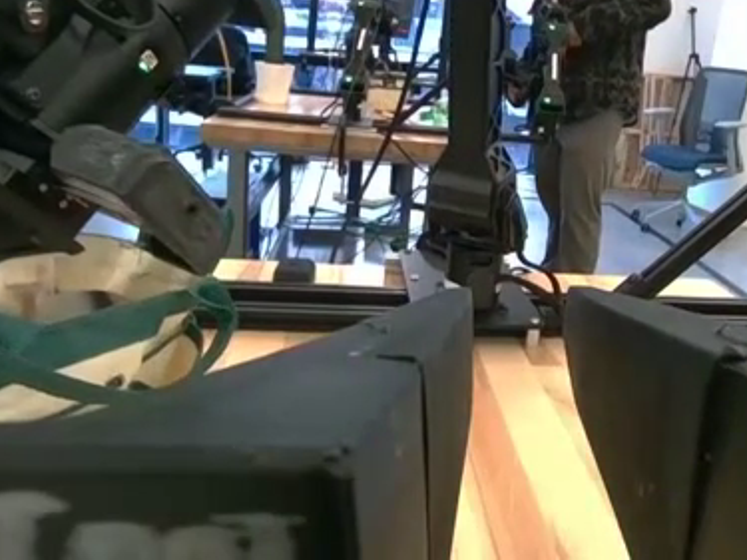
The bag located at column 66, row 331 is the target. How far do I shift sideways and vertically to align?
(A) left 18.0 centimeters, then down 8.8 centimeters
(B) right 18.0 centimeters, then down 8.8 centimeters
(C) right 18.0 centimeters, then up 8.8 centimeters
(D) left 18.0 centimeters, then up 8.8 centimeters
(A) left 18.0 centimeters, then down 8.8 centimeters
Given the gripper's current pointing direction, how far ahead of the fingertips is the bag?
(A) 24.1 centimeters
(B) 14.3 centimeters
(B) 14.3 centimeters
